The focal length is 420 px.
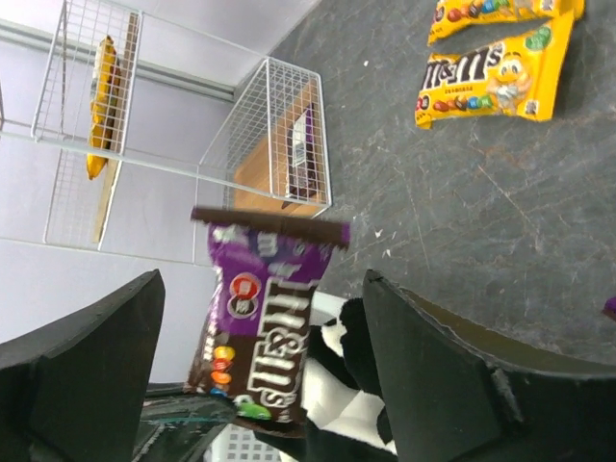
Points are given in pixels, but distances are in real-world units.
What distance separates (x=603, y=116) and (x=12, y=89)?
89.8 centimetres

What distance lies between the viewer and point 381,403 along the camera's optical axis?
0.285 meters

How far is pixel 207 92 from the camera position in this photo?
0.934 m

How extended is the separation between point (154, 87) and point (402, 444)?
928mm

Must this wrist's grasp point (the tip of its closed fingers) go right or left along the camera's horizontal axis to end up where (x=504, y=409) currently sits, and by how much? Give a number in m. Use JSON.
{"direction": "right", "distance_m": 0.046}

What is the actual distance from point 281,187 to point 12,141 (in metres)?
0.547

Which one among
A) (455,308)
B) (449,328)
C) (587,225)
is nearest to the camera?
(449,328)

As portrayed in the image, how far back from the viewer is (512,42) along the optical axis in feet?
0.971

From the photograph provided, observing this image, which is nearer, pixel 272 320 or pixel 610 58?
pixel 272 320

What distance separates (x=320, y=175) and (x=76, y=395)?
1.492ft

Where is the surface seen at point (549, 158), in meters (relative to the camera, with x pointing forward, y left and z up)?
(0.289, -0.157, 0.048)

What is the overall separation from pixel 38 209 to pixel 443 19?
0.751 m

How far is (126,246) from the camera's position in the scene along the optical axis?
827 mm

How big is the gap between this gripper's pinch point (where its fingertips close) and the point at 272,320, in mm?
42

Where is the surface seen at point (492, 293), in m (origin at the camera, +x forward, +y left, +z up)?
(0.310, -0.130, -0.044)

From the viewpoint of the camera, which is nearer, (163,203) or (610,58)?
(610,58)

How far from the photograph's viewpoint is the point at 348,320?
0.247 m

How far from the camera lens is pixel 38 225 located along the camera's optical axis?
2.440 ft

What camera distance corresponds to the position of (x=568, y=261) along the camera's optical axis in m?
0.271

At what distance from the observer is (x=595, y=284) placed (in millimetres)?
256

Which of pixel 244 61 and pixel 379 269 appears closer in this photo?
pixel 379 269

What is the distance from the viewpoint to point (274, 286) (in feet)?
0.589

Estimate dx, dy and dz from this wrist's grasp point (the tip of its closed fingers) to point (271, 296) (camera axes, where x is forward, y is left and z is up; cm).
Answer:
(3.2, -0.1, -1.1)

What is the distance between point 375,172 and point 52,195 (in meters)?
0.639

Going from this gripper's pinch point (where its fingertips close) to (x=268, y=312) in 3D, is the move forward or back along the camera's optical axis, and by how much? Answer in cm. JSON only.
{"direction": "forward", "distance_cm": 3.4}

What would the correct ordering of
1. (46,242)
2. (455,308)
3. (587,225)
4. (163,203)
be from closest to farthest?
(587,225) < (455,308) < (46,242) < (163,203)

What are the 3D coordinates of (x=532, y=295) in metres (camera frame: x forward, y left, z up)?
(0.285, -0.145, -0.042)
